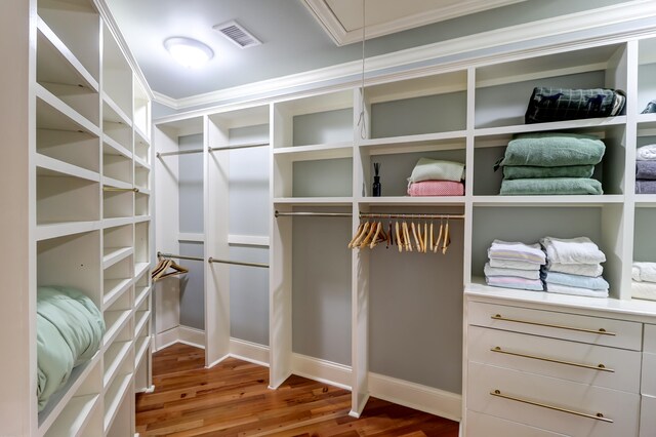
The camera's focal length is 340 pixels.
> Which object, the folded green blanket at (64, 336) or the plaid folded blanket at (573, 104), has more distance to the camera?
The plaid folded blanket
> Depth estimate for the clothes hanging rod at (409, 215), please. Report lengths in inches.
73.6 inches
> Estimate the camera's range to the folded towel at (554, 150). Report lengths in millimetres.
1536 millimetres
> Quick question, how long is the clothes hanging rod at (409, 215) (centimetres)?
58.7 centimetres
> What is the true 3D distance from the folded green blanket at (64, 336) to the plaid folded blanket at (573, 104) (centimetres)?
214.7 centimetres
